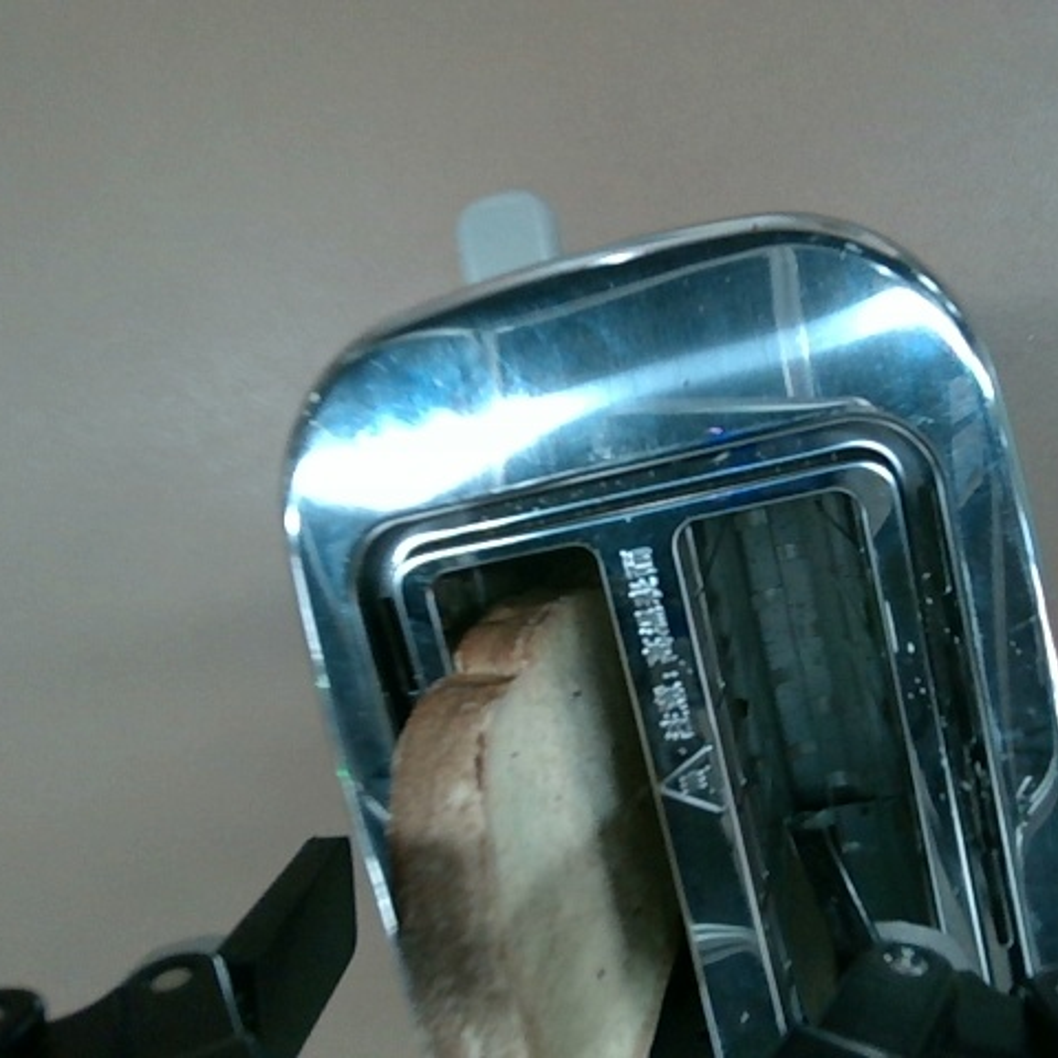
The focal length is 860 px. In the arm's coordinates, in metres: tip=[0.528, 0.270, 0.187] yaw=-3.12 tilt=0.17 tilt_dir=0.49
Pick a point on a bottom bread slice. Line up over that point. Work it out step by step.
Bottom bread slice: pixel (534, 882)
Going straight down, the gripper lands at: (572, 861)
Gap right in the picture ~ -0.005 m
Gap up in the picture ~ 0.002 m
Picture right, in the arm's axes = (cos(yaw), sin(yaw)) = (cos(-3.12), sin(-3.12)) = (-1.000, -0.022)
Picture up, in the arm's axes = (-sin(yaw), cos(yaw)) = (0.022, -1.000)
Move = gap right * picture right + gap up * picture up = -0.005 * (-1.000, -0.022) + 0.002 * (0.022, -1.000) = (0.005, -0.002) m
Goal = tip + move = (0.528, 0.270) + (0.005, -0.002) = (0.533, 0.268) m
Length of the move = sqrt(0.005**2 + (-0.002)**2) = 0.005 m
Lined up before the move (within 0.02 m)? 0.005 < 0.02, so yes
